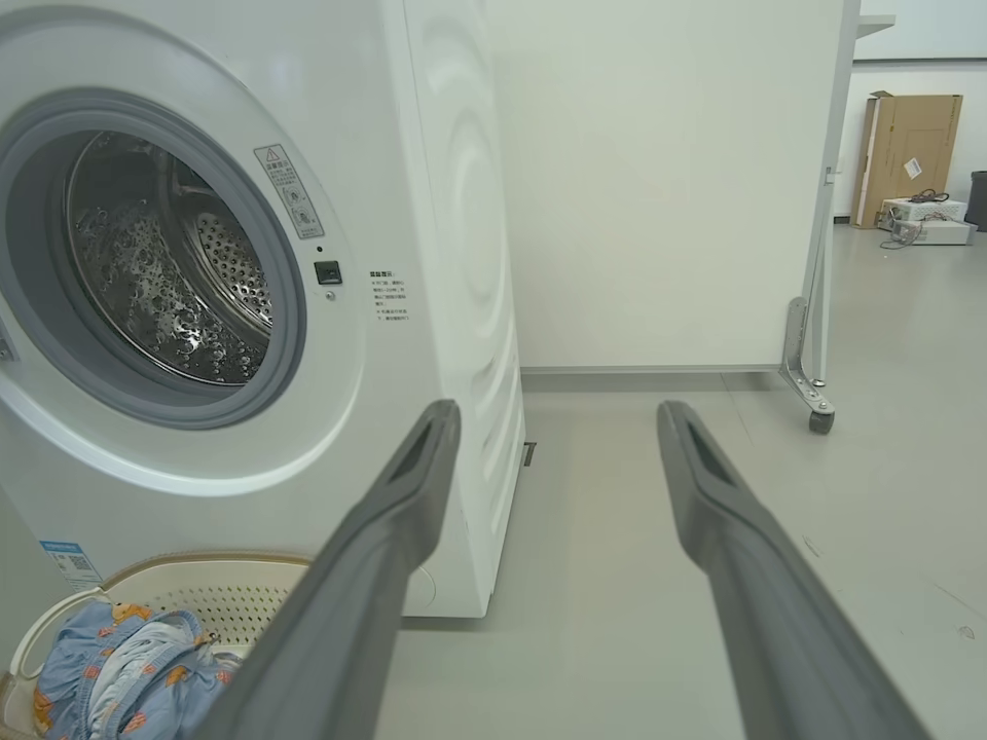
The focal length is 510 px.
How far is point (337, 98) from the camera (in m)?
0.36
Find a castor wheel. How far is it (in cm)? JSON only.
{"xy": [819, 419], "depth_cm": 97.1}
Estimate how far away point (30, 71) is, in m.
0.38
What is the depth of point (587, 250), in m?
1.00
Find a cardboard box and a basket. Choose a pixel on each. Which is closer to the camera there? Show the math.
Cardboard box: at (911, 121), depth ≈ 240.3 cm
Basket: at (230, 587), depth ≈ 59.4 cm
Depths: 59.4 < 240.3
Closer to the camera: basket
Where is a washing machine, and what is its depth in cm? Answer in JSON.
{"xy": [184, 412], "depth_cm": 52.4}
